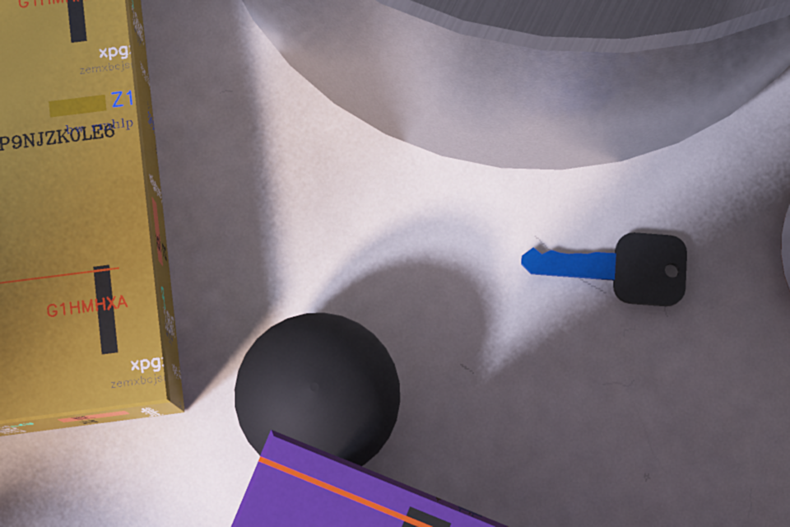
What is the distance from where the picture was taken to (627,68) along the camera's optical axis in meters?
0.34

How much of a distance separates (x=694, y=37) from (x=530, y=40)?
1.35 inches

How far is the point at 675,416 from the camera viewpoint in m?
0.43

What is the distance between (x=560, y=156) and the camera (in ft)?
1.40

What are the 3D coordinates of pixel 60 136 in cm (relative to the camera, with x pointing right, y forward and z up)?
(-8.6, 41.2, 3.3)

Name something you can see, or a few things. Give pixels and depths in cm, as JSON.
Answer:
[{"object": "key", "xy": [624, 268], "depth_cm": 43.7}]

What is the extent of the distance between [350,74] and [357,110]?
35mm

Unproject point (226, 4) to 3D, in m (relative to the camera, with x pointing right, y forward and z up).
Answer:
(-0.048, 0.452, 0.073)

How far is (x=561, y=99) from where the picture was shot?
0.37m

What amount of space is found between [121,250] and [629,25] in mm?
155

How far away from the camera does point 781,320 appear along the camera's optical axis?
1.436 feet

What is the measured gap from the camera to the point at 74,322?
40.3 cm

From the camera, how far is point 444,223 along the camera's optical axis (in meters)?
0.44

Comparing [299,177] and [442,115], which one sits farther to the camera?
[299,177]

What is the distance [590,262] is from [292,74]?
9.9 cm

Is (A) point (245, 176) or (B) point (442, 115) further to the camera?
(A) point (245, 176)

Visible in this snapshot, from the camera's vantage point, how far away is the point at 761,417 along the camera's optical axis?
0.43 m
